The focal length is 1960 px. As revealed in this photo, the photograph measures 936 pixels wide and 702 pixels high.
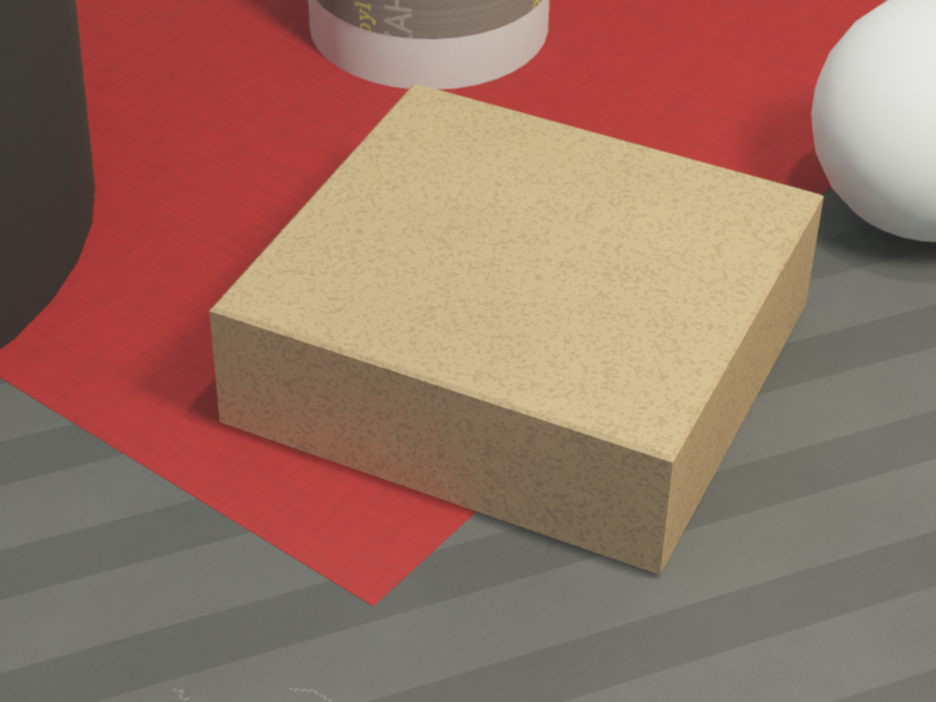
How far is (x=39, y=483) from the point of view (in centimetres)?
39.1

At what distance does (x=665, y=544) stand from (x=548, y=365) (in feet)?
0.132

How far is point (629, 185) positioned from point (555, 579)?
9.1 centimetres

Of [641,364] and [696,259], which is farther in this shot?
[696,259]

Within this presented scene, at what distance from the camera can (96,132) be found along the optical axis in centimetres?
48.3

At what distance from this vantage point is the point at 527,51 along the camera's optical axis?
1.665ft

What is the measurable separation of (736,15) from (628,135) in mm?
66

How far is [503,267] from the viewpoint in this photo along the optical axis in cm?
39.4

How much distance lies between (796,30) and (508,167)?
0.138 meters

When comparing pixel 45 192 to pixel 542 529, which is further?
pixel 45 192

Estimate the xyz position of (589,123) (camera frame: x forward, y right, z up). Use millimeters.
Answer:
(489, 30, 57)

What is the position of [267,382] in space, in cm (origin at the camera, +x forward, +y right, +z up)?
(39.0, -4.0, -0.6)

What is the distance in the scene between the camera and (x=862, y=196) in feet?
1.423

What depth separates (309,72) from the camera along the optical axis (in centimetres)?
50.5

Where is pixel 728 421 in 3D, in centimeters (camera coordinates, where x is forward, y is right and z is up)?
(39.2, 5.2, -1.4)

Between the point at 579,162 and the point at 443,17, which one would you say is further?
the point at 443,17

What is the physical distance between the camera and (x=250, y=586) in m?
0.371

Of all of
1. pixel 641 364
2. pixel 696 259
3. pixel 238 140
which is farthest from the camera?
pixel 238 140

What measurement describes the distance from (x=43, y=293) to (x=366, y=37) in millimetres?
115

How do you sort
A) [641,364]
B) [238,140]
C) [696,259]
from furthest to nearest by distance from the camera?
[238,140], [696,259], [641,364]

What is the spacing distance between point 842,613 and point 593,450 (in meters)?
0.057

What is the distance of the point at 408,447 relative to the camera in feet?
1.256

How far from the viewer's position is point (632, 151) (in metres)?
0.426
